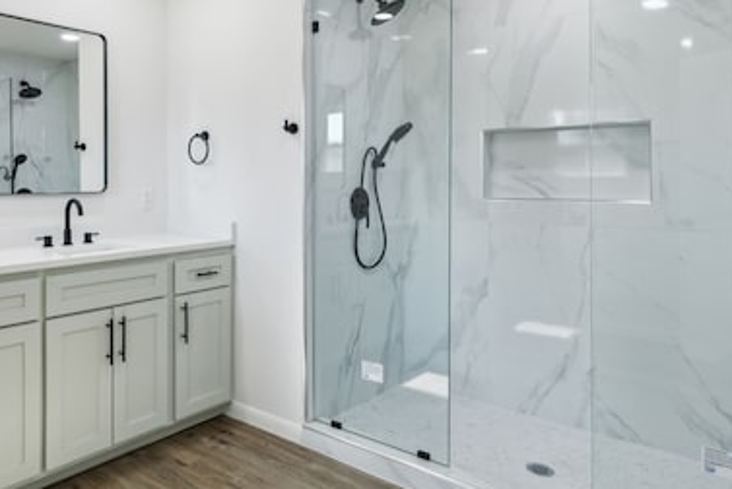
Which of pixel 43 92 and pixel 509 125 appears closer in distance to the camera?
pixel 43 92

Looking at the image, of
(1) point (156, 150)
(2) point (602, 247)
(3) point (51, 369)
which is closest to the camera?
(3) point (51, 369)

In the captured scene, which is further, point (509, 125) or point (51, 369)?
point (509, 125)

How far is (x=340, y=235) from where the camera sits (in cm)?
304

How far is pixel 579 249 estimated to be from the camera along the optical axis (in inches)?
129

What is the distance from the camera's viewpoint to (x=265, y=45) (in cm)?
291

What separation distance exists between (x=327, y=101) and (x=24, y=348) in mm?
1804

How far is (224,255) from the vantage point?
3099 millimetres

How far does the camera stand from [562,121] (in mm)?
3234

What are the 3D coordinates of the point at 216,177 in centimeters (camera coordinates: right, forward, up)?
(-86, 318, 38)

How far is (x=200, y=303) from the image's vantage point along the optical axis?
2985 mm

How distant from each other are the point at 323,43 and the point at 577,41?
4.41ft

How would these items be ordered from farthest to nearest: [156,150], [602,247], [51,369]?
[156,150] > [602,247] > [51,369]

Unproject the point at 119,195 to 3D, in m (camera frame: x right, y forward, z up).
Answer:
(-1.43, 3.15, 0.28)

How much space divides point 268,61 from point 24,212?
4.86 feet

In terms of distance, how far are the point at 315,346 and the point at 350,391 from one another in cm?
29

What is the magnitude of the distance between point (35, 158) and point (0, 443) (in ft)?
4.43

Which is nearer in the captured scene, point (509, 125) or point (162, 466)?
point (162, 466)

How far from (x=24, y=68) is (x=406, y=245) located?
2.19m

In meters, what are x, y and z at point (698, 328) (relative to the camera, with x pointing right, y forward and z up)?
(1.26, 2.53, -0.31)

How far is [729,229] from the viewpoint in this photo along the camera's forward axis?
8.22 feet

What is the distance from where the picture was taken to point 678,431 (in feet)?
8.21

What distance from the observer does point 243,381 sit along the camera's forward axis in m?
3.19
